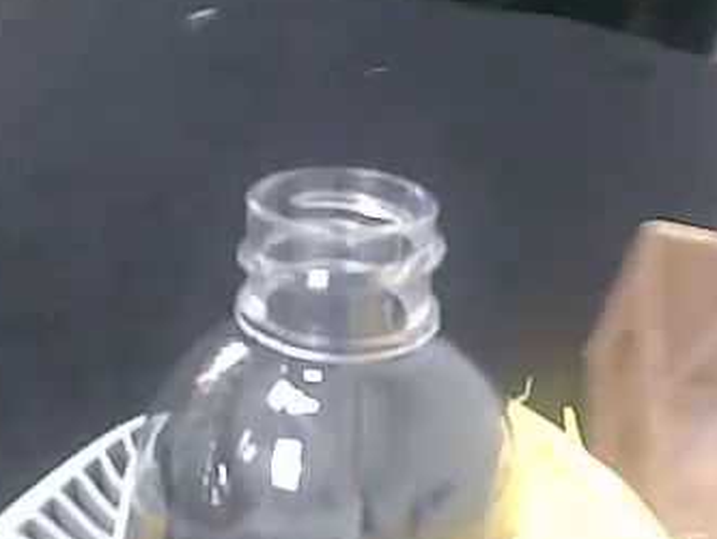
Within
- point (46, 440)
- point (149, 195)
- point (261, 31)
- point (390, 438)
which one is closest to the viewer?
point (390, 438)

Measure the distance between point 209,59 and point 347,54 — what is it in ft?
0.211

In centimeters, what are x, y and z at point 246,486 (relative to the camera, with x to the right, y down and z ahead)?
(-1.1, 2.2, 10.0)

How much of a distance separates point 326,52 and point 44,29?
0.129 meters

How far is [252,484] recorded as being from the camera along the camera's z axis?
9.9 centimetres

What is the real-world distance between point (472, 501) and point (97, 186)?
0.944ft

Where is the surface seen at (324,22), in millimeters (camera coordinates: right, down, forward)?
(-17, -121, 481)

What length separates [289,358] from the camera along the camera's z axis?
10.3 cm

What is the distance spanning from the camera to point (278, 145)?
396 mm

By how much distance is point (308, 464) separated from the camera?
0.099 m

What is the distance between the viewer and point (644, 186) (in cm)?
40.6

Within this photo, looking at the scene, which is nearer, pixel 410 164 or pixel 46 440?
pixel 46 440

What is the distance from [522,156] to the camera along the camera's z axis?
1.348 feet

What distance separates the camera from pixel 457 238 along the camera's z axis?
363 mm

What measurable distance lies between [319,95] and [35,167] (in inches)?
5.00

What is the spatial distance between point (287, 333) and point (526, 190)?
301 millimetres

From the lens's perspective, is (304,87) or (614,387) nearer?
(614,387)

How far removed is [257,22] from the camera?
0.473 metres

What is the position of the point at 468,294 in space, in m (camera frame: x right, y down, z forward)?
(0.038, 0.009, 0.340)

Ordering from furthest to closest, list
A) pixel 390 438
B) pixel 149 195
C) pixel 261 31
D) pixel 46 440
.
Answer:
pixel 261 31 > pixel 149 195 > pixel 46 440 > pixel 390 438

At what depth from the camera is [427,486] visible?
9.9 centimetres

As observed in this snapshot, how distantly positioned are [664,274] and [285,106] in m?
0.198

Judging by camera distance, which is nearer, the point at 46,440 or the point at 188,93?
the point at 46,440
